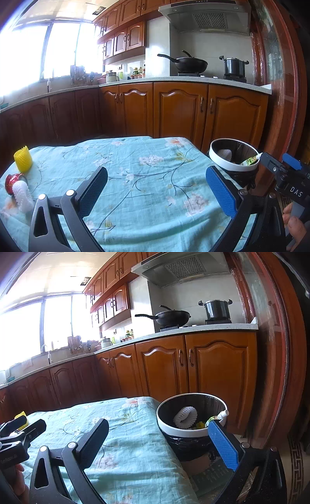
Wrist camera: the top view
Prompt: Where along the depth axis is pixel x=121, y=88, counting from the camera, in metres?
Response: 1.181 metres.

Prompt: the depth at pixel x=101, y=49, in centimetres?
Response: 161.6 centimetres.

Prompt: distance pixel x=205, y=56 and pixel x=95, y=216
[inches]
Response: 60.2 inches.

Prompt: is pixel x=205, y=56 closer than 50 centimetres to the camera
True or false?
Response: False.

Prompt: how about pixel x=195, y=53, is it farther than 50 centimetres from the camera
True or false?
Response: True.

